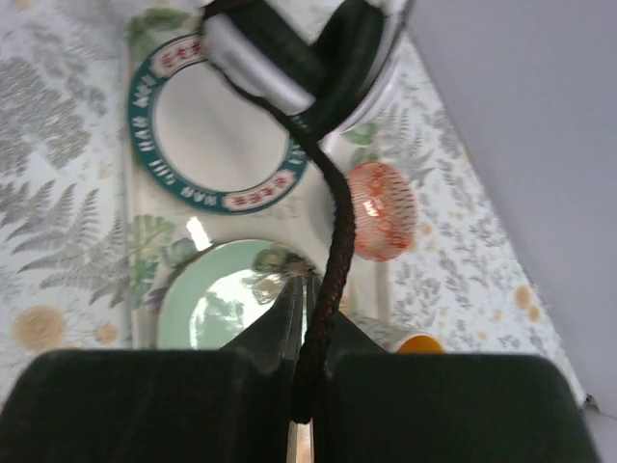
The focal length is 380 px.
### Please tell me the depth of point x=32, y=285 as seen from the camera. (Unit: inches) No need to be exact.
14

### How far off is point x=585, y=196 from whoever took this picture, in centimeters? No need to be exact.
52

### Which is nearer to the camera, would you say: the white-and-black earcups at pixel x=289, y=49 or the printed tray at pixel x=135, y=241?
white-and-black earcups

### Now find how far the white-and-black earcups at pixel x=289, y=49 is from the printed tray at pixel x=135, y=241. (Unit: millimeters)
249

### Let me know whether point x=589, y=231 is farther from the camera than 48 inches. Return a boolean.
false

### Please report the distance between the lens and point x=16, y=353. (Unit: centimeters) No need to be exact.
34

